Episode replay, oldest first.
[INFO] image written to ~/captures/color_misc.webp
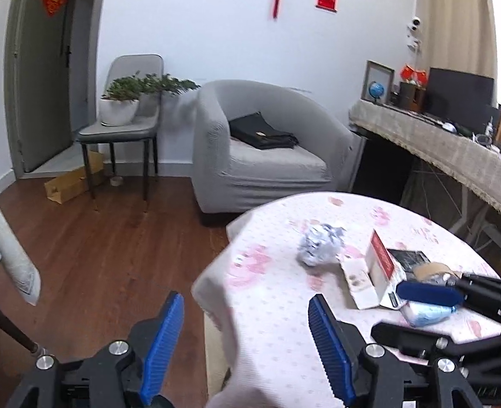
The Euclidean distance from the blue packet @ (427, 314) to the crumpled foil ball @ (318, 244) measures 14.6 centimetres.
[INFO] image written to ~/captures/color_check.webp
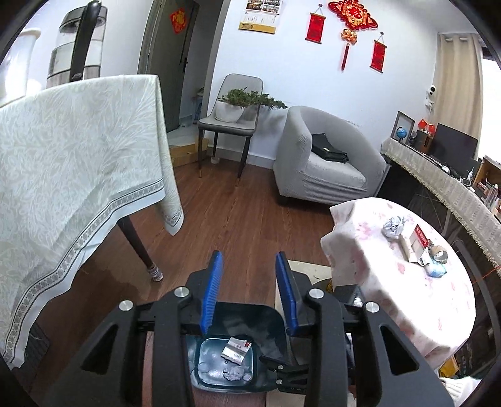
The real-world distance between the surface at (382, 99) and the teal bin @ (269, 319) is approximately 194.4 centimetres.
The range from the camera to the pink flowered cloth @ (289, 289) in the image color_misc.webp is 25.2 centimetres.
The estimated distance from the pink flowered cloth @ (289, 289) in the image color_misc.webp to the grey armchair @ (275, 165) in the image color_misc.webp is 91.1 centimetres.
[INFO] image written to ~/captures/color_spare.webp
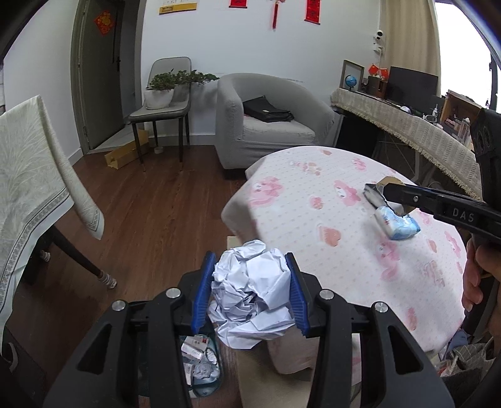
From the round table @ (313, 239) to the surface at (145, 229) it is 88.1 centimetres.
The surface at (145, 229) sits 85.9 centimetres from the camera.
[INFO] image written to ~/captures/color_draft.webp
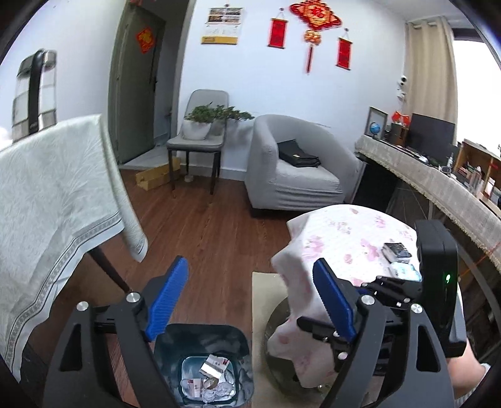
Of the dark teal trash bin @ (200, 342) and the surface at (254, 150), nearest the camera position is the dark teal trash bin @ (200, 342).
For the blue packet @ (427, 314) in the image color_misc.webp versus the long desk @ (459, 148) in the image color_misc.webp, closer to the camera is the blue packet.
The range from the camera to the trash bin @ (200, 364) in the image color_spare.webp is 43.0 centimetres.
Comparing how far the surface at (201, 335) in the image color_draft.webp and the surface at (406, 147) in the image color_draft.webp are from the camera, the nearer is the surface at (201, 335) in the image color_draft.webp.
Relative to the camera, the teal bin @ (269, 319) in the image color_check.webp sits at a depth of 43.5 centimetres.
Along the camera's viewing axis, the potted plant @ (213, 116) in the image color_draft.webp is 118.2 centimetres out.
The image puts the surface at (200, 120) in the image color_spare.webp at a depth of 153.1 centimetres.
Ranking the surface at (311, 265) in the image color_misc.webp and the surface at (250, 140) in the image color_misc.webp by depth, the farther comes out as the surface at (250, 140) in the image color_misc.webp.
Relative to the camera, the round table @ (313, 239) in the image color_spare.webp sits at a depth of 21.0 centimetres.
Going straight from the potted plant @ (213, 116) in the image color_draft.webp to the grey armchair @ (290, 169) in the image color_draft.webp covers 63.6 centimetres.
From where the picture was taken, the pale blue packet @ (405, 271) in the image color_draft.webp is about 26.8 centimetres away.
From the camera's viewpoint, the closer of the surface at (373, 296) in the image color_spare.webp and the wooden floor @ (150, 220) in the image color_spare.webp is the surface at (373, 296) in the image color_spare.webp.
